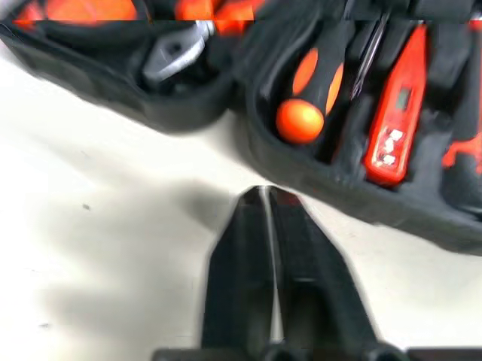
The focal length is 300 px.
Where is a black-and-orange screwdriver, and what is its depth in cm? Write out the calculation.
Location: (317, 80)
Edges: (296, 70), (338, 90)
Size in the image = sqrt((338 - 296)**2 + (90 - 70)**2) = 47 px
True size ~ 2.2 cm
Depth = focal length * true size / size in the image = 300 * 2.2 / 47 = 14.0 cm
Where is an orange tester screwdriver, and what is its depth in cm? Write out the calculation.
Location: (394, 128)
Edges: (380, 100), (420, 109)
Size in the image = sqrt((420 - 380)**2 + (109 - 100)**2) = 41 px
True size ~ 1.8 cm
Depth = focal length * true size / size in the image = 300 * 1.8 / 41 = 13.2 cm
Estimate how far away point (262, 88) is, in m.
0.13
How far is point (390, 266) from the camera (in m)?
0.12
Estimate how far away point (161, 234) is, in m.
0.12
